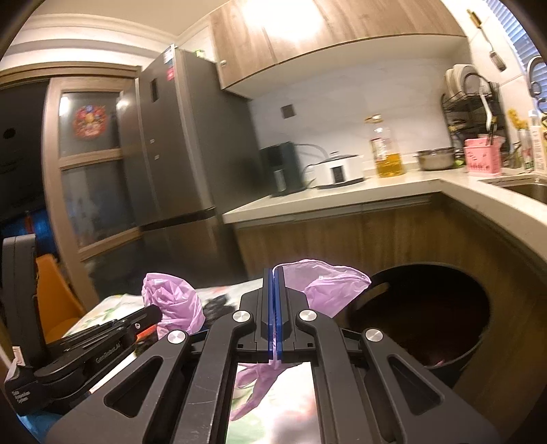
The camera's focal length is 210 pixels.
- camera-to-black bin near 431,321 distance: 28.1 centimetres
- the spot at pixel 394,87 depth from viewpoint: 95.2 centimetres
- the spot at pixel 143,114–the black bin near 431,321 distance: 147.1 centimetres
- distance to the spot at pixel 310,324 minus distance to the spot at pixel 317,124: -116.5 centimetres
